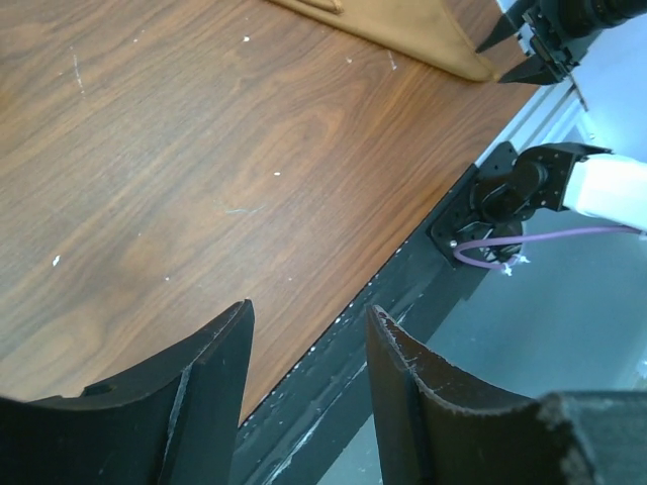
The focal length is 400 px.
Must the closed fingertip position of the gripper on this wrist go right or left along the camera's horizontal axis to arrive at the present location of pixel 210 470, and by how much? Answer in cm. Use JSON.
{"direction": "left", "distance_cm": 2.0}

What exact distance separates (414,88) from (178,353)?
0.487m

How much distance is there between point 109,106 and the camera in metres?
0.346

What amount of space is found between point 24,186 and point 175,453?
34.3 centimetres

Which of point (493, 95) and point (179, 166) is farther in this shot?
point (493, 95)

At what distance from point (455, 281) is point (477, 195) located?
0.115 meters

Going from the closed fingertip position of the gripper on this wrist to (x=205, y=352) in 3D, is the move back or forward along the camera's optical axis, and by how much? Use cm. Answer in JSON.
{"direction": "back", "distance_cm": 5.4}

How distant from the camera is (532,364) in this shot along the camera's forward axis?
1.899 feet

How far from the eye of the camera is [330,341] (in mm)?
438

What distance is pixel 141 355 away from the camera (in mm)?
355

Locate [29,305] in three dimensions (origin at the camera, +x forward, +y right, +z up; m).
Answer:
(0.318, -0.245, -0.049)

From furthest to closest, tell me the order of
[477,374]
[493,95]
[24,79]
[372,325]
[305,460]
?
[493,95] → [477,374] → [305,460] → [24,79] → [372,325]

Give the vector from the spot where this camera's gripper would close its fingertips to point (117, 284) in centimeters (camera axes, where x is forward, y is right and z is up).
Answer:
(19.9, -18.0, -1.0)

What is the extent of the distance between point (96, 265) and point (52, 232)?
0.043 metres

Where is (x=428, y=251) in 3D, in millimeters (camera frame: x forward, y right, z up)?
(500, 124, -7)

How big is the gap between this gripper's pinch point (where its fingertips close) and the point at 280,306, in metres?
0.273

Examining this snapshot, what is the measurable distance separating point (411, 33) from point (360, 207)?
23.9cm

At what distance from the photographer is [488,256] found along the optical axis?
0.538 m

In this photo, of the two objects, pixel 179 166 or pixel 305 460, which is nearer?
pixel 179 166

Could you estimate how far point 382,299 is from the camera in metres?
0.470

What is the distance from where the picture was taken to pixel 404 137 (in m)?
0.491

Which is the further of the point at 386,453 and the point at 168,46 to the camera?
the point at 168,46

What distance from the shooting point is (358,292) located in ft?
1.505

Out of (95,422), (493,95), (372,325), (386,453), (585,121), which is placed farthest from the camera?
(585,121)

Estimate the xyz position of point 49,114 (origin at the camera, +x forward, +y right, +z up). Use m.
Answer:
(0.326, -0.235, 0.110)

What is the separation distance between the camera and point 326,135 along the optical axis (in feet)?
1.450

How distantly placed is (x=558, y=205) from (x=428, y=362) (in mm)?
390
